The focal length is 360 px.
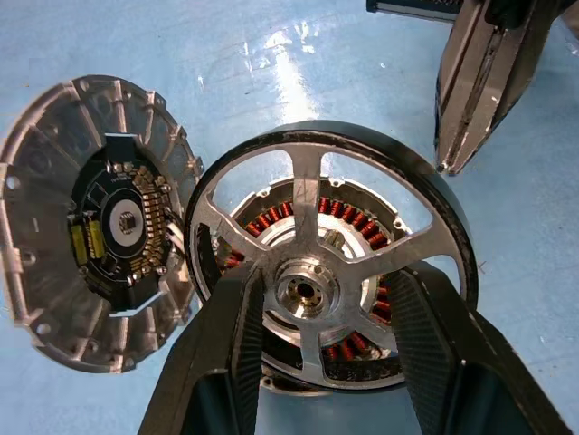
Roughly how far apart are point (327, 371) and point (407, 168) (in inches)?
3.16

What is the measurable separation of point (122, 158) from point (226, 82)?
155mm

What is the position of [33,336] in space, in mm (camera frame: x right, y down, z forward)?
(-61, 27, 84)

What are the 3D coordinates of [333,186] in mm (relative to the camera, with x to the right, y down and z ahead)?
(20, -17, 161)

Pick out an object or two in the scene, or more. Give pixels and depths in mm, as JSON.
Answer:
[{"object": "spoked rotor", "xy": [330, 264], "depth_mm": 96}]

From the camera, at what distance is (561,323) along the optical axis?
0.522ft

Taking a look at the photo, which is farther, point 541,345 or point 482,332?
point 541,345

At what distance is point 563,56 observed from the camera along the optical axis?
0.209m

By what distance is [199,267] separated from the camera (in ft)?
0.458

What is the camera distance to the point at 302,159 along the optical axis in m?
0.088

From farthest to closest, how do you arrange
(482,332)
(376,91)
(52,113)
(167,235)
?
(376,91)
(167,235)
(52,113)
(482,332)

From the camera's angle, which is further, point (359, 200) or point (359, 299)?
point (359, 200)

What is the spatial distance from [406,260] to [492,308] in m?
0.107

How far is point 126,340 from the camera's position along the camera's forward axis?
0.115 meters

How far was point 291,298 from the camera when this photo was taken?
0.349 feet

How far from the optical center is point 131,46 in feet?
0.967

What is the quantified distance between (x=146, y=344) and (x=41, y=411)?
115 millimetres

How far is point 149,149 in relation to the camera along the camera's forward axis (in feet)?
0.425
